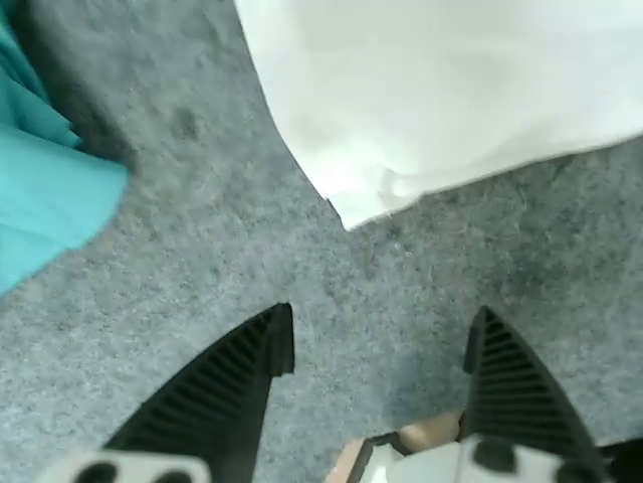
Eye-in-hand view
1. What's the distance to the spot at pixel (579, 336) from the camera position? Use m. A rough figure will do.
about 0.23 m
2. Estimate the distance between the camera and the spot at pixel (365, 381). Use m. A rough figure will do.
about 0.24 m
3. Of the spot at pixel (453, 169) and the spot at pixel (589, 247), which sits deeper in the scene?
the spot at pixel (589, 247)
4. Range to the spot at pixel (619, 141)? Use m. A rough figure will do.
about 0.19 m
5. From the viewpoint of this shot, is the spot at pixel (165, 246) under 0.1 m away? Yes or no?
no
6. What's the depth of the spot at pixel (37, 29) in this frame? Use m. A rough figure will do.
about 0.17 m
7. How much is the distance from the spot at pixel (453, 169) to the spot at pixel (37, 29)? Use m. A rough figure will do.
about 0.16 m
